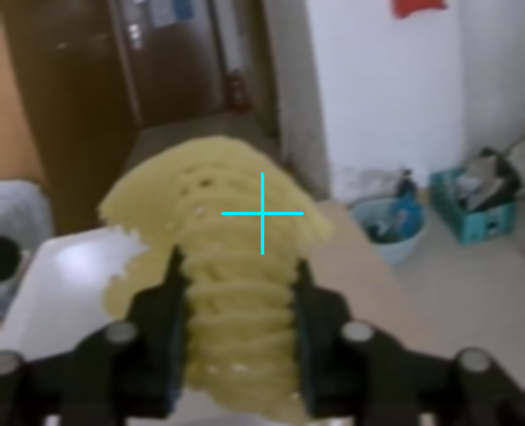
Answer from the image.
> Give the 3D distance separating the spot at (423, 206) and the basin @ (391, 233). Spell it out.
Thirty-eight centimetres
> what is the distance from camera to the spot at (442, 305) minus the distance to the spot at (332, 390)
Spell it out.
One hundred twenty centimetres
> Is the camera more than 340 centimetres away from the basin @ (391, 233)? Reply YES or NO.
NO
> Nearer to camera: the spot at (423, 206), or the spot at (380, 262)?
The spot at (380, 262)
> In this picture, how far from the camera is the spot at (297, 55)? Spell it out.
One hundred seventy centimetres
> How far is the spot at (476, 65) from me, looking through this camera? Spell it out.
One hundred fifty-seven centimetres
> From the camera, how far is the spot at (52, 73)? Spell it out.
One hundred seventy-nine centimetres
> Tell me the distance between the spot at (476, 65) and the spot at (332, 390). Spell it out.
One hundred ninety-three centimetres
